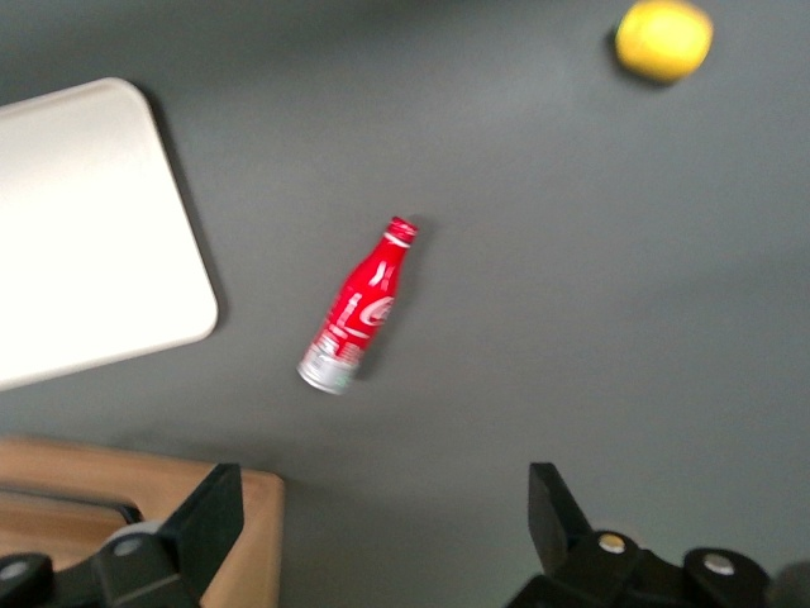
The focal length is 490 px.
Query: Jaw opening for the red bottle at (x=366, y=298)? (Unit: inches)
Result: around 2.0 inches
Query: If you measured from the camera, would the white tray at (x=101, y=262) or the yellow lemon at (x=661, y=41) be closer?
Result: the yellow lemon
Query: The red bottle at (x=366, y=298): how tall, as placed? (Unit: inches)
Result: around 1.8 inches
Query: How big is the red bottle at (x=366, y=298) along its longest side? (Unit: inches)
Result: around 7.4 inches
